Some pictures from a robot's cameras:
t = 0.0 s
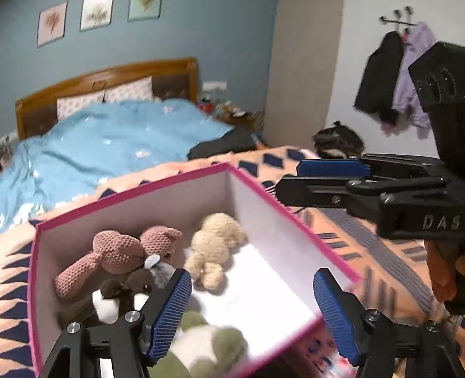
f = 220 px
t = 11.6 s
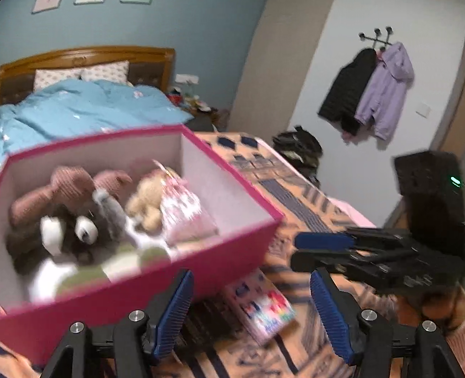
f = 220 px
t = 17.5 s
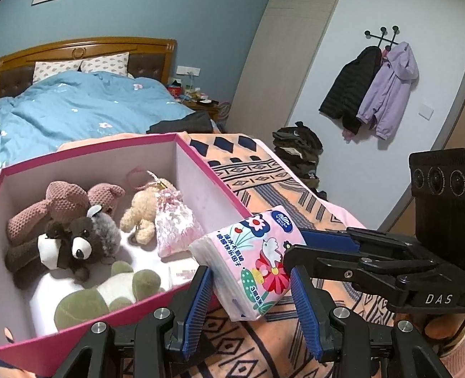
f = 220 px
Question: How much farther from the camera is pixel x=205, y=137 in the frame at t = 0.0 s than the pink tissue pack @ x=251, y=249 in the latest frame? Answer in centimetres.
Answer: 95.2 centimetres

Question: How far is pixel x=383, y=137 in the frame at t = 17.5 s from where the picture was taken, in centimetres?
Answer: approximately 115.5 centimetres

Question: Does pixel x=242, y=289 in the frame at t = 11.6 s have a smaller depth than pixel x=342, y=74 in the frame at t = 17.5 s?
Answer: yep

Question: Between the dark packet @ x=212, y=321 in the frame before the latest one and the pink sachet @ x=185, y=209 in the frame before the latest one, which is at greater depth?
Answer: the pink sachet

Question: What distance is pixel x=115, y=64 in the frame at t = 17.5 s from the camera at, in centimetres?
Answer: approximately 141.1 centimetres

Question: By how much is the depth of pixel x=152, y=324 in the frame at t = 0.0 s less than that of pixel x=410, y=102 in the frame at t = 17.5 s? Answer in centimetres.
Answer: 94.2 centimetres

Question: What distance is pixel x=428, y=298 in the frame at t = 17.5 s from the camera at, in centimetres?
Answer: approximately 7.2 centimetres

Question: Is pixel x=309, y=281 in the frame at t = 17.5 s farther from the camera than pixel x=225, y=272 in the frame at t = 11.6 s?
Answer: nope

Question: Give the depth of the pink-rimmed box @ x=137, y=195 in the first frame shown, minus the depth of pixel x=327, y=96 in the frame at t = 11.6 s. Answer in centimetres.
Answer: -122.1 centimetres

